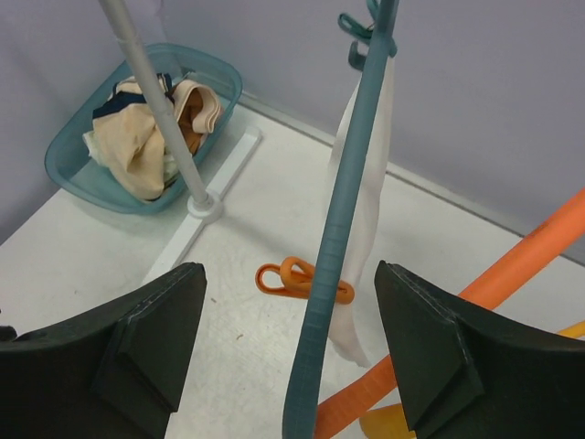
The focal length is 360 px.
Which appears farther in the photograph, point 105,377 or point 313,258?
point 313,258

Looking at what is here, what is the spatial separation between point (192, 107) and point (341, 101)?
0.835ft

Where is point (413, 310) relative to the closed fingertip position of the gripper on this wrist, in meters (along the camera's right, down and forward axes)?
(0.038, 0.008, -0.047)

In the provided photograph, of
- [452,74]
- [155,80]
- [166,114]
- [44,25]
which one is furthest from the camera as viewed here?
[44,25]

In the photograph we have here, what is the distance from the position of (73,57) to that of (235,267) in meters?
0.460

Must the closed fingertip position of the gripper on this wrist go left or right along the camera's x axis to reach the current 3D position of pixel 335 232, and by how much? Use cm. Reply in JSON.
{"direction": "right", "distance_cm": 2.1}

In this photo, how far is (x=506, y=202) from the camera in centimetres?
58.1

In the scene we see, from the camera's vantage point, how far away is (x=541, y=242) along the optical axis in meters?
0.138

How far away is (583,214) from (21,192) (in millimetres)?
792

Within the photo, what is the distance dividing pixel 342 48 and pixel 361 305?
15.17 inches

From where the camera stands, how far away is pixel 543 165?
49.6 cm

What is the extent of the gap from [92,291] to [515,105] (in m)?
0.677

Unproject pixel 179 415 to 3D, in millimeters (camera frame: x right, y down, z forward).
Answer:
(-154, 273, 494)

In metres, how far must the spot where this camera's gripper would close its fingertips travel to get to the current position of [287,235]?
0.461

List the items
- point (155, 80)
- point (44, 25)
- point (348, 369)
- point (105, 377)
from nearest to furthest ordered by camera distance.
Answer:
point (105, 377)
point (155, 80)
point (348, 369)
point (44, 25)

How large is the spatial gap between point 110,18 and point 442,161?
1.653 ft

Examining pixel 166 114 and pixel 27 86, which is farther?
pixel 27 86

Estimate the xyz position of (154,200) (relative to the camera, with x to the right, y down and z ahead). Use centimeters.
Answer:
(-23.1, -3.0, 60.8)

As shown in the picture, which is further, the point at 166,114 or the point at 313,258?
the point at 313,258

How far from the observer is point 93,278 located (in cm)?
59.5

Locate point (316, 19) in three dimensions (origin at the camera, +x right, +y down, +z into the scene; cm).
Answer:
(3.8, -28.7, 51.7)

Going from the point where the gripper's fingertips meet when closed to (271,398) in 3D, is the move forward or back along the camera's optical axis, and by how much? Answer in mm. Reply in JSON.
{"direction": "forward", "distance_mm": 348}

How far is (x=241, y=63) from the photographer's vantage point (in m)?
0.688

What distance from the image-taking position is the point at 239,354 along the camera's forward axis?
0.527 metres

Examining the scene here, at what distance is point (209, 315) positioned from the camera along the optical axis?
1.821ft

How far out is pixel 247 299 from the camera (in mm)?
564

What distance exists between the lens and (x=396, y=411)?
0.166 m
